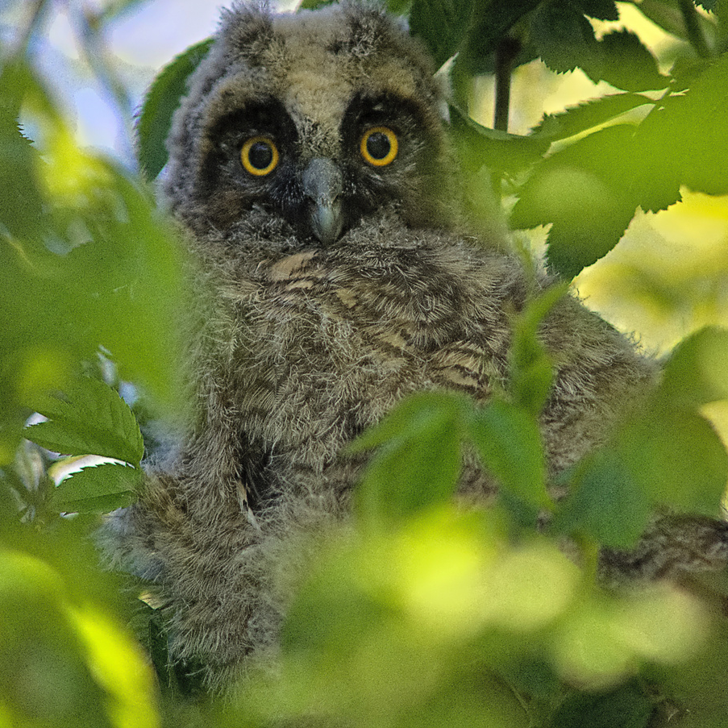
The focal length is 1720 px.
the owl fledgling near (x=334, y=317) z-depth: 47.6 cm.
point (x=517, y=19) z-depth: 47.3 cm.
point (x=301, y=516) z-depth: 44.5 cm.
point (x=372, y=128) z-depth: 56.3 cm.
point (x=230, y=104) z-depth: 56.6 cm.
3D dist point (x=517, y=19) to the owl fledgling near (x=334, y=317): 9.6 cm.
